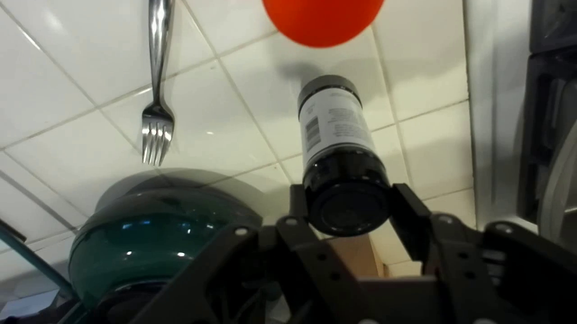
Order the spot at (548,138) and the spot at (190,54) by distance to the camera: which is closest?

The spot at (190,54)

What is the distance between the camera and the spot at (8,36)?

23.0 centimetres

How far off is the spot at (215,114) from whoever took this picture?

27.4 centimetres

